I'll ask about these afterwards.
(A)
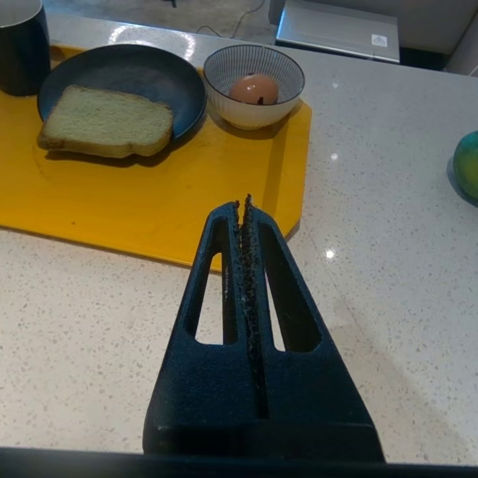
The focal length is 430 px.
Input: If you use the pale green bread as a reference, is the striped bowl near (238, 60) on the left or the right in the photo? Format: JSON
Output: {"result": "right"}
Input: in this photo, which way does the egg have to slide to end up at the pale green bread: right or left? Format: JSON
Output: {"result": "left"}
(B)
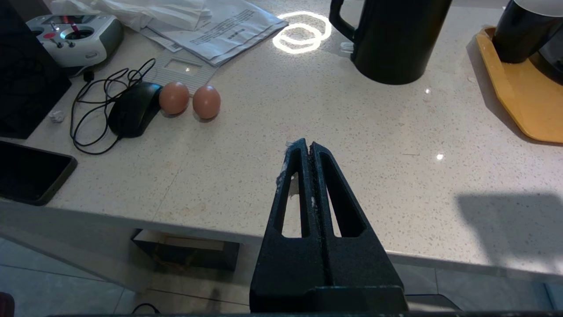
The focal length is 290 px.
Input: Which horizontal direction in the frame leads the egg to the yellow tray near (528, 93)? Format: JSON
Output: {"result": "right"}
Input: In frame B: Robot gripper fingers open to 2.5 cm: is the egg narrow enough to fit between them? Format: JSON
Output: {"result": false}
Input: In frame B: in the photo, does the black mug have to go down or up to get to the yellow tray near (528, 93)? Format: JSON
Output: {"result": "down"}
